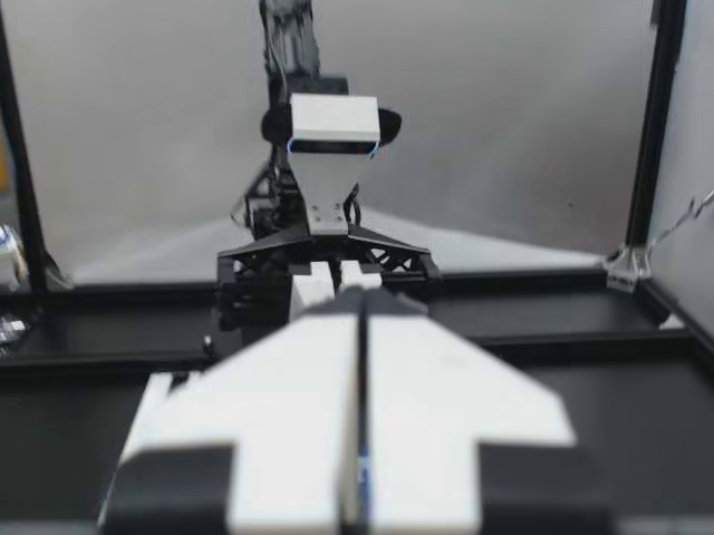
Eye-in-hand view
Locate a black post with one point.
Answer:
(x=661, y=124)
In this picture, how far from the camera is the plain grey wall seen at (x=502, y=112)?
Answer:
89 cm.
Camera-to-point at (x=398, y=95) range?
Answer:
88 cm.
